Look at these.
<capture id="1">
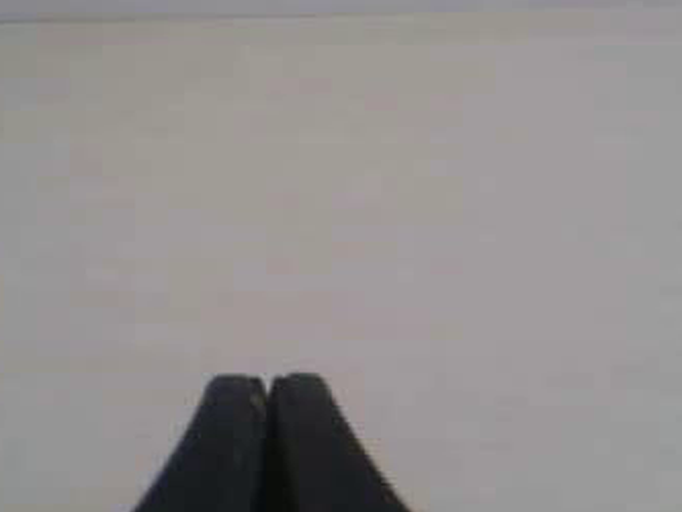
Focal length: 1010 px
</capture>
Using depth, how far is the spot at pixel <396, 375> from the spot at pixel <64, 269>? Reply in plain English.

163 millimetres or so.

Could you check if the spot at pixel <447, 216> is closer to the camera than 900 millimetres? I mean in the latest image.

yes

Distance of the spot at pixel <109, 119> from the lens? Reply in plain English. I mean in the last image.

About 576 millimetres from the camera.

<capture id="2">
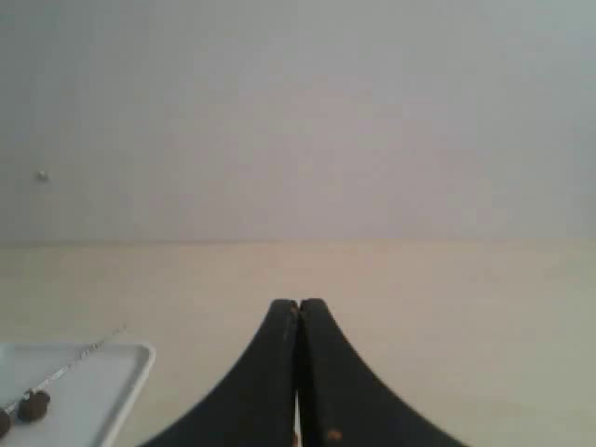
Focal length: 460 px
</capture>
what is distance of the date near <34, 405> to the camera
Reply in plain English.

Maybe 411 millimetres.

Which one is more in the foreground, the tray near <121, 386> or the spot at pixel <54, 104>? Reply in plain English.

The closer one is the tray near <121, 386>.

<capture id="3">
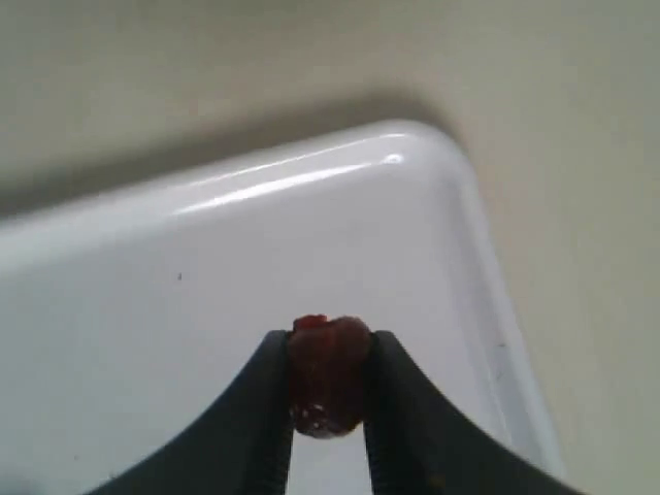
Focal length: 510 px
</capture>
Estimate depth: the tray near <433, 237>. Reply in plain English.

205 millimetres from the camera.

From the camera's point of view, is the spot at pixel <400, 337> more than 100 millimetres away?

yes

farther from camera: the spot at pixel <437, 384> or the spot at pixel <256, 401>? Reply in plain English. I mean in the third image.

The spot at pixel <437, 384> is farther.

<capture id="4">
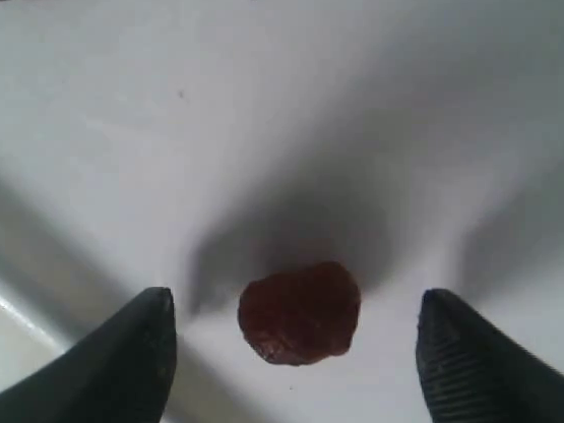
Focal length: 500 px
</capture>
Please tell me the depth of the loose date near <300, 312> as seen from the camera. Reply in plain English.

The camera is 111 millimetres from the loose date near <300, 312>.

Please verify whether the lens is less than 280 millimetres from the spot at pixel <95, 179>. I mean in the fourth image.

yes

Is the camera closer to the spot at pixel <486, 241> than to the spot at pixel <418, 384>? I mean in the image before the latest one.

no

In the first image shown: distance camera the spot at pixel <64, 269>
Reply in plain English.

The depth is 459 millimetres.

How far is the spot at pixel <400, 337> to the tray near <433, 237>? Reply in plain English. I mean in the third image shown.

Looks like 42 millimetres.

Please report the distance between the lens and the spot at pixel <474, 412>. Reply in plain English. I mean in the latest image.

It's about 90 millimetres away.

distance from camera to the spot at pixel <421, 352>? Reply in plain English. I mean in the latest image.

Estimated at 119 millimetres.

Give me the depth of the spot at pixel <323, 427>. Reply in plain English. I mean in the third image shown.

The spot at pixel <323, 427> sits about 101 millimetres away.

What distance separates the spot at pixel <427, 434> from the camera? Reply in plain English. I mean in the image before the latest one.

Looks like 75 millimetres.

